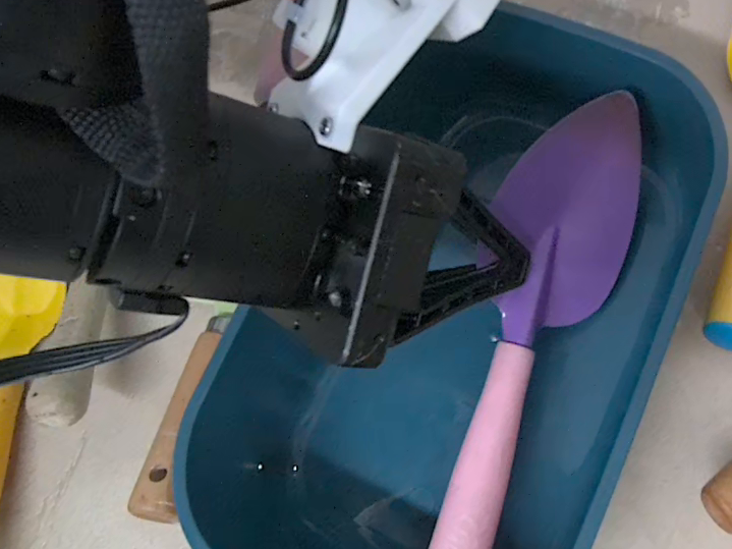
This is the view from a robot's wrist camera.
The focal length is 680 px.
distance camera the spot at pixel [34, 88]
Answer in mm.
162 mm
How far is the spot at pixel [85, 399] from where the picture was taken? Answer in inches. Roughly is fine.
15 in
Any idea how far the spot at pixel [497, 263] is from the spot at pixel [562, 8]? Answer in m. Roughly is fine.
0.17 m
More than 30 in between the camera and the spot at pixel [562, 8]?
no
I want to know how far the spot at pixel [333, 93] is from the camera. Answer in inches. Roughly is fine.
9 in
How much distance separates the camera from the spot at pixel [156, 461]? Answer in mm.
343 mm
